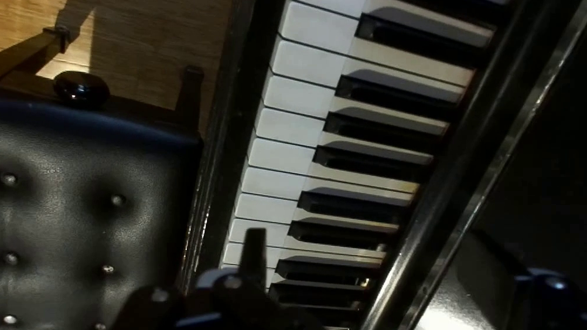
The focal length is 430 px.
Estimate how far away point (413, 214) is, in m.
0.363
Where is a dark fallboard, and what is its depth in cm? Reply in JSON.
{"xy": [548, 183], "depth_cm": 27.3}
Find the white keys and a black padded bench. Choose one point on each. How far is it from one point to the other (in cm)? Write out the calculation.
White keys: pixel (285, 130), depth ≈ 31.3 cm
Black padded bench: pixel (62, 224), depth ≈ 64.4 cm
Offset across the image ≈ 34.3 cm
Depth offset = 64.4 − 31.3 = 33.1 cm
Distance = √(offset across the image² + depth offset²) = √(34.3² + 33.1²) = 47.7 cm
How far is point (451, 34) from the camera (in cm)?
28.4
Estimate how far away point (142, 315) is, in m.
0.103
